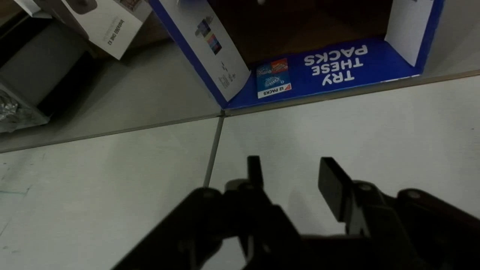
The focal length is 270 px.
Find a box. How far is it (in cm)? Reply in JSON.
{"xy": [284, 50], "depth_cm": 41.2}
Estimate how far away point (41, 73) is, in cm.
49.1
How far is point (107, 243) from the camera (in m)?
0.310
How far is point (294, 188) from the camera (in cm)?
27.4
